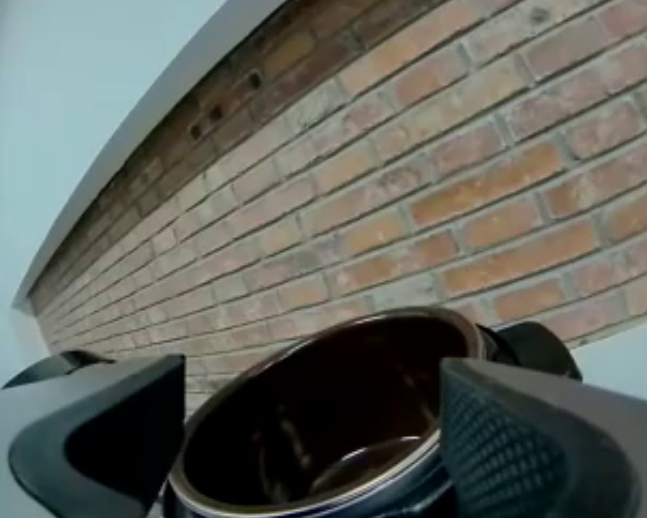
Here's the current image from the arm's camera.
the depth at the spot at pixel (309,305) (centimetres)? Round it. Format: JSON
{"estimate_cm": 62}
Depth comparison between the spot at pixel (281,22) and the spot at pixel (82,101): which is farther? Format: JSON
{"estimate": "spot at pixel (82,101)"}
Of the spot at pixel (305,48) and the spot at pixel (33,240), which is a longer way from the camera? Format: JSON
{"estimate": "spot at pixel (33,240)"}
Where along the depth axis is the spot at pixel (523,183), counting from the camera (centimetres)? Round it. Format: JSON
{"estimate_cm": 40}
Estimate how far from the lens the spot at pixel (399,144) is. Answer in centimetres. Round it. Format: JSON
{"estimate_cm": 46}
